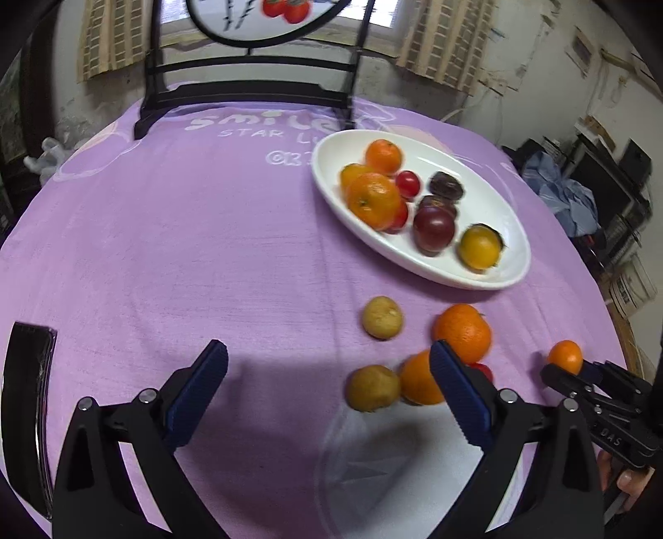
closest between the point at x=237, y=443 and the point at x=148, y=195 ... point at x=237, y=443
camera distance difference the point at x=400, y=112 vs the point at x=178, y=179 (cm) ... 23.2
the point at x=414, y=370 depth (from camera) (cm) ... 12.9
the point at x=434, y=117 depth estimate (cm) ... 93.6
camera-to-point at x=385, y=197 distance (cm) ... 17.3
